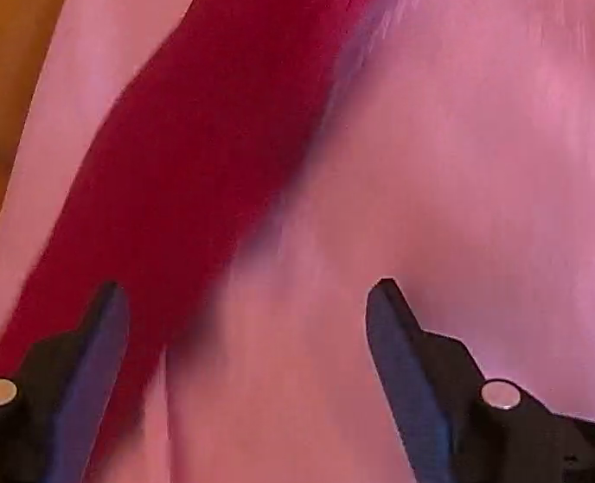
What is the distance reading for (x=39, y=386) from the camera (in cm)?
8.0

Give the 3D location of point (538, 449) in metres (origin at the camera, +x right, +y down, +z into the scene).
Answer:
(0.036, 0.031, 0.069)

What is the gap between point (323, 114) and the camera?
0.527 ft

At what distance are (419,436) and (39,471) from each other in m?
0.061

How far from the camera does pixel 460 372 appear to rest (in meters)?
0.088

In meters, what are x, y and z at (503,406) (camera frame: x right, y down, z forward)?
(0.033, 0.027, 0.078)

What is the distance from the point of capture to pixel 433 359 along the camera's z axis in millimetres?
91

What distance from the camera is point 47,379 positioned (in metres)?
0.082

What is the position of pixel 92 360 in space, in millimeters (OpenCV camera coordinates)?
(-37, 23, 92)

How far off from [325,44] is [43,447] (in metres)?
0.133

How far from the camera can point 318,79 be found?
0.157 meters

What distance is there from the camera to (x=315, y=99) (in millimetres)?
159

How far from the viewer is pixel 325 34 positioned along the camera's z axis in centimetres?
15.3

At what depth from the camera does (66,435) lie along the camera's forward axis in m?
0.077
